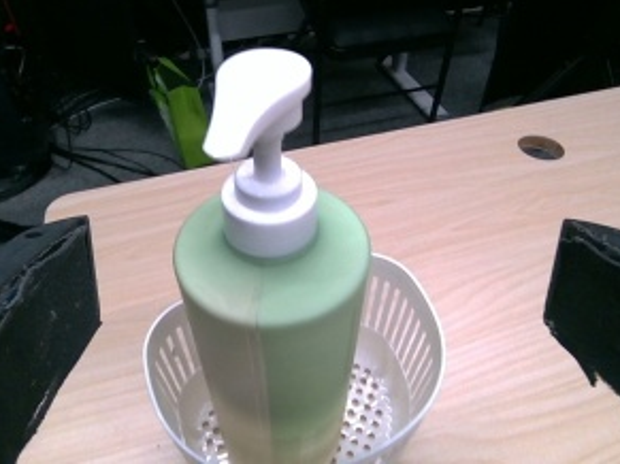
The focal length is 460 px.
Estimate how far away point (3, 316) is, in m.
0.062
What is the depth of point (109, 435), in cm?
30.9
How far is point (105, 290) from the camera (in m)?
0.399
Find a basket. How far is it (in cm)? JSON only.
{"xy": [399, 354], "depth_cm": 30.4}
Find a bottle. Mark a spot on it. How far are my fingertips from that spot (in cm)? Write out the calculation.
Where the fingertips would meet: pixel (318, 239), depth: about 11.4 cm
Bottle: pixel (271, 258), depth: about 14.6 cm
Forward = object depth - fingertip depth = 14.6 - 11.4 = 3.2 cm
Right of the fingertips: about -1.2 cm
Down from the fingertips: about 0.8 cm
Total distance = sqrt(forward^2 + right^2 + down^2) = sqrt(3.2^2 + (-1.2)^2 + 0.8^2) = 3.5 cm
